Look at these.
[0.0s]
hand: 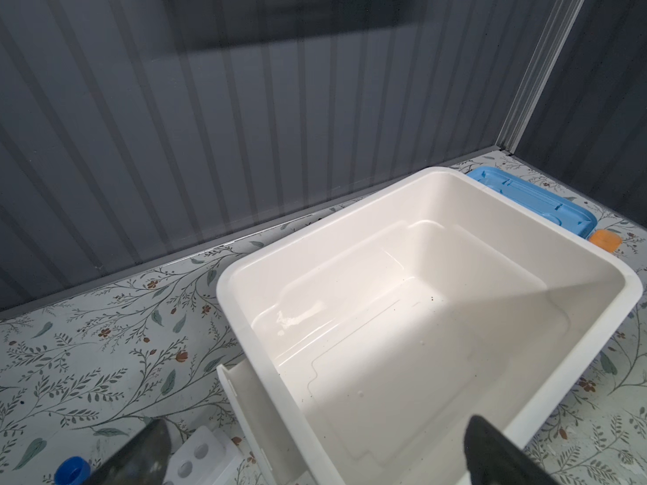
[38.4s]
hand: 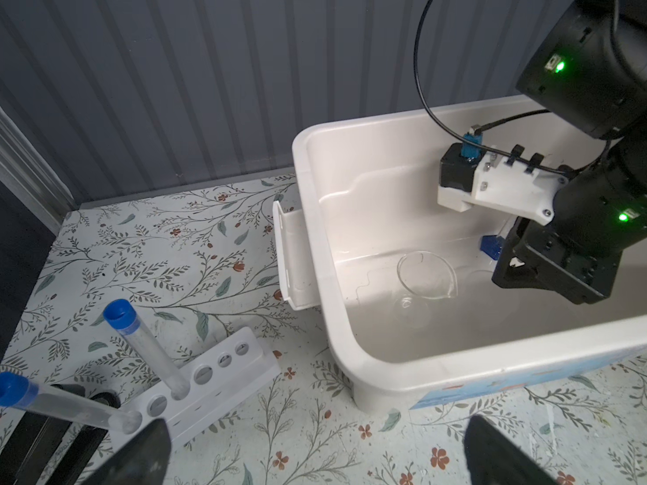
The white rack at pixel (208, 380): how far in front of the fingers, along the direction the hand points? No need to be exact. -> 150 mm or so.
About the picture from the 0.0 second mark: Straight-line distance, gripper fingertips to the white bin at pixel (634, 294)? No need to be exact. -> About 316 mm from the white bin at pixel (634, 294).
